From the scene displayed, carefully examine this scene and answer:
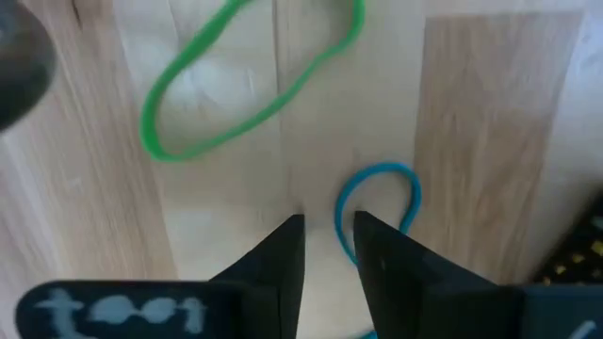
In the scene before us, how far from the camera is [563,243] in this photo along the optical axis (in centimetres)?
11.3

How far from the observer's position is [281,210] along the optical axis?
105 mm

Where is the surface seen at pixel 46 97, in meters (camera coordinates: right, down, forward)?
(-0.076, -0.022, 0.090)

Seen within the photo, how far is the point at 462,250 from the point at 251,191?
0.265 ft

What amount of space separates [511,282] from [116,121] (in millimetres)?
154

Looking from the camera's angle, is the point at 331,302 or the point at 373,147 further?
the point at 331,302

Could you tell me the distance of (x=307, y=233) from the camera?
10.8 centimetres

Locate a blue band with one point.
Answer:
(382, 201)

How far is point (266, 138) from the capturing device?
96mm

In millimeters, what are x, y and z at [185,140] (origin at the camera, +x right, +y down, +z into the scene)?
(-37, -10, 95)

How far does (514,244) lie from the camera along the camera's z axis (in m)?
0.11

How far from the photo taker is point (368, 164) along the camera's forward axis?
0.329 feet

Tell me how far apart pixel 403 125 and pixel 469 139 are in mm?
23

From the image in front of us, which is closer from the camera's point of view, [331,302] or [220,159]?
[220,159]

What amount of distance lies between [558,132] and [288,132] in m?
0.09

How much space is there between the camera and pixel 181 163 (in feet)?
0.32

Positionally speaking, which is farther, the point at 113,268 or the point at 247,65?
the point at 113,268

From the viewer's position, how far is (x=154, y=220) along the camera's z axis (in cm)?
10.5
